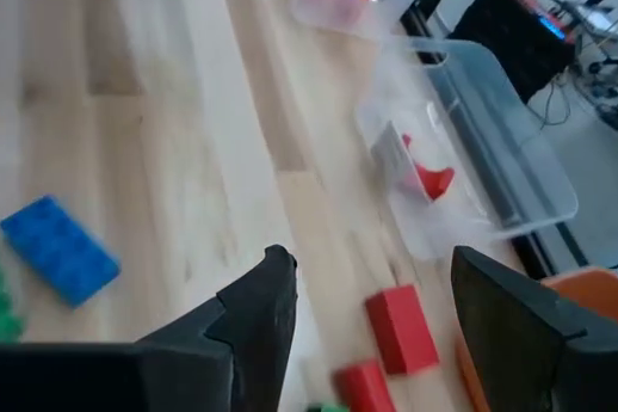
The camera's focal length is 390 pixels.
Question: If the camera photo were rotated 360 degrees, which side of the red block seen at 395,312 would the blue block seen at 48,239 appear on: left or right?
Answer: Left

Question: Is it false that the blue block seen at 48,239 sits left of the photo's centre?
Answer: No

